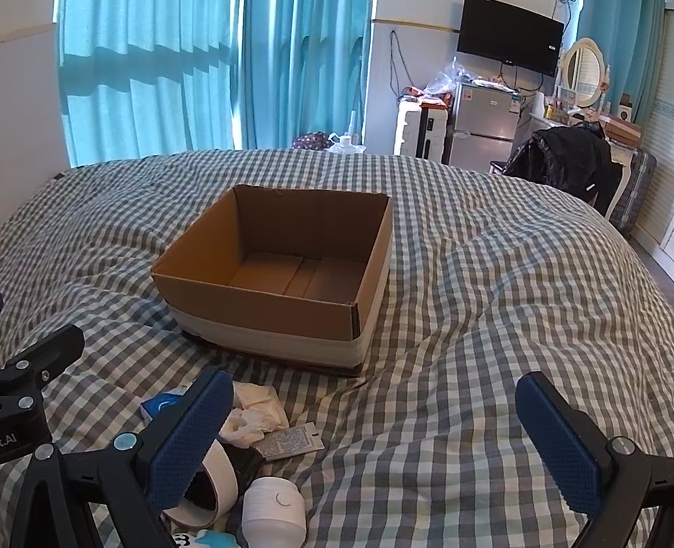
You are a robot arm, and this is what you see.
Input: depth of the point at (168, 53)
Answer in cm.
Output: 120.7
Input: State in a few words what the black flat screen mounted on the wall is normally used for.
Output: Watching shows and videos
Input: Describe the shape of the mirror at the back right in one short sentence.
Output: The mirror is oval.
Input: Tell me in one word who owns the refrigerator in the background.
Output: Unknown
